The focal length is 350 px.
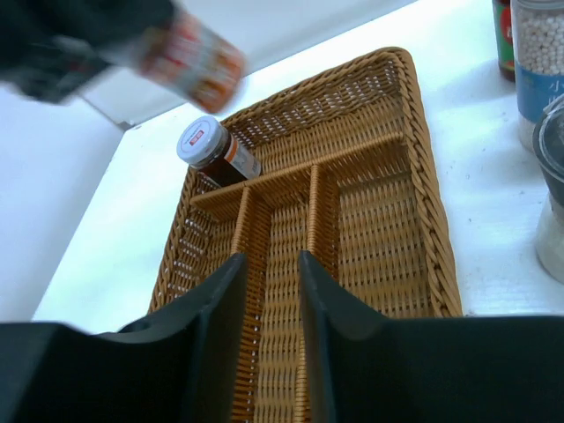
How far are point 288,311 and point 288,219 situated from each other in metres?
0.10

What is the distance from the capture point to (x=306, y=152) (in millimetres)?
426

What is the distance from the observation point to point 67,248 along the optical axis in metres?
0.70

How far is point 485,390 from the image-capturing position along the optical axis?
0.03 m

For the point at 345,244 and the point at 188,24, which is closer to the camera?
the point at 188,24

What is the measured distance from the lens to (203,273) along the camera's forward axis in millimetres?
417

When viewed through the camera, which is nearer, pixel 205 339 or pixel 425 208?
pixel 205 339

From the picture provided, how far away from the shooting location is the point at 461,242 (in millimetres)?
282

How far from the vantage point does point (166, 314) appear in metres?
0.08

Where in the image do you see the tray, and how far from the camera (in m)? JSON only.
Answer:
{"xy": [433, 221], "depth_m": 0.239}

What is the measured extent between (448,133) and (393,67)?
88mm

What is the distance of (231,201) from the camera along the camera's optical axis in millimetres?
403

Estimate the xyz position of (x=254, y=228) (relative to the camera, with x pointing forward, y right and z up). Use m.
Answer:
(0.367, -0.031, -0.015)

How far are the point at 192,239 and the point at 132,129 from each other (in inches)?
20.74

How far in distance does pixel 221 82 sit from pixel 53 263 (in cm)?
66.7

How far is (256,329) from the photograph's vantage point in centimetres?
33.4

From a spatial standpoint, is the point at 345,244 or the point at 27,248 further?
the point at 27,248

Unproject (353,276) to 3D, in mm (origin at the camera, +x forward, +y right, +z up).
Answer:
(309, 63, -55)
